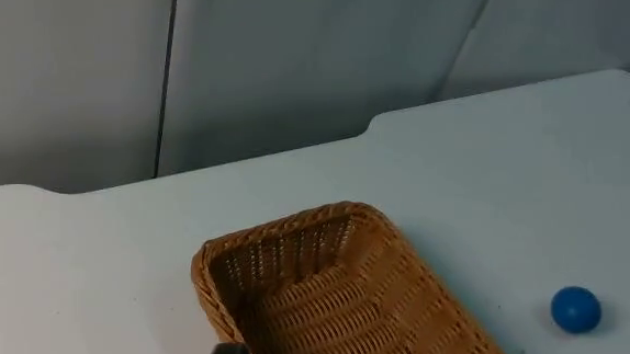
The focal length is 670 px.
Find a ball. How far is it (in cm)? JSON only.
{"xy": [575, 309], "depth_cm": 62.7}
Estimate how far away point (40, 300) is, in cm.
55.4
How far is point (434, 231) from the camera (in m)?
0.711
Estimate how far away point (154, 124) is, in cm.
69.3
